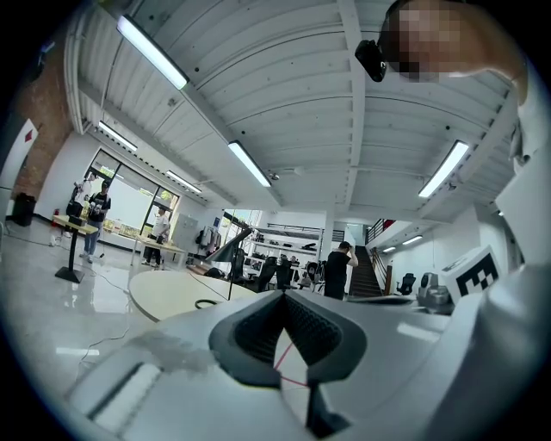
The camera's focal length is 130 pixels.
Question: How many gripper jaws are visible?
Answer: Two gripper jaws are visible.

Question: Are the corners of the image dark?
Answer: Yes, the corners are dark, as is common with a fisheye lens.

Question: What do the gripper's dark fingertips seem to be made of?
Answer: They seem to be made of textured black rubber or soft plastic.

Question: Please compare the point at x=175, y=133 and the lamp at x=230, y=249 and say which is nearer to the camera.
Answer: the lamp at x=230, y=249

